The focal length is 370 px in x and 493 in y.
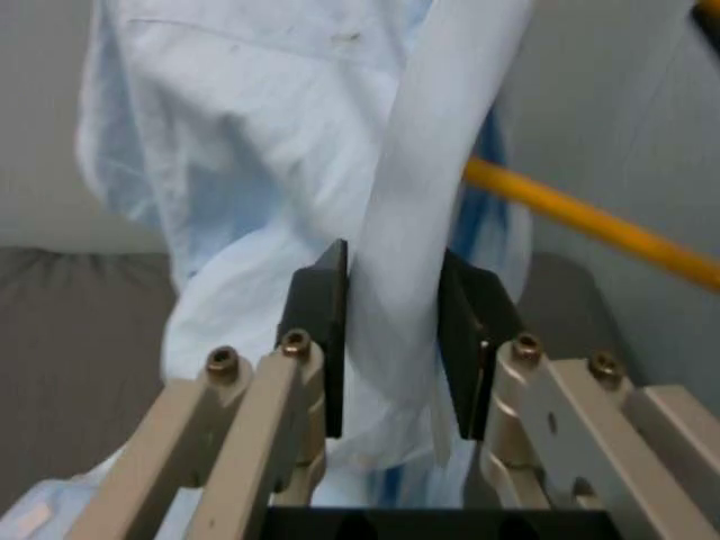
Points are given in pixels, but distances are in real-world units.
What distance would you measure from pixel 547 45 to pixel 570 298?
320 millimetres

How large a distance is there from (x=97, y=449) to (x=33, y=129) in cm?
35.9

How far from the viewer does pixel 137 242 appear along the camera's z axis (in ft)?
2.101

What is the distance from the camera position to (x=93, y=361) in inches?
19.96

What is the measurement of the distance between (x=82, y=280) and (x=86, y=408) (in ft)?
0.679

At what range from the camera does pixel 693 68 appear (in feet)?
1.484

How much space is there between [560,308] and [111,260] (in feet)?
2.544

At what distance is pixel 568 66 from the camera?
50.6 cm

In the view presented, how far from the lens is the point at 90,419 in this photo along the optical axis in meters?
0.459

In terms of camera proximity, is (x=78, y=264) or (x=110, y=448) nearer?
(x=110, y=448)

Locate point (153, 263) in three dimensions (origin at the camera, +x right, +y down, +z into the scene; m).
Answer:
(-0.351, -0.012, 0.625)

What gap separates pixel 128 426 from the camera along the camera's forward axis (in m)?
0.453

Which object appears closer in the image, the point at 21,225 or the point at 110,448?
the point at 110,448

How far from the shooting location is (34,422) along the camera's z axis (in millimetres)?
456

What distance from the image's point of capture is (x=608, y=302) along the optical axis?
2.068ft

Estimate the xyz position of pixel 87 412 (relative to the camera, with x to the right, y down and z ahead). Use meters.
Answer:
(-0.346, 0.134, 0.464)
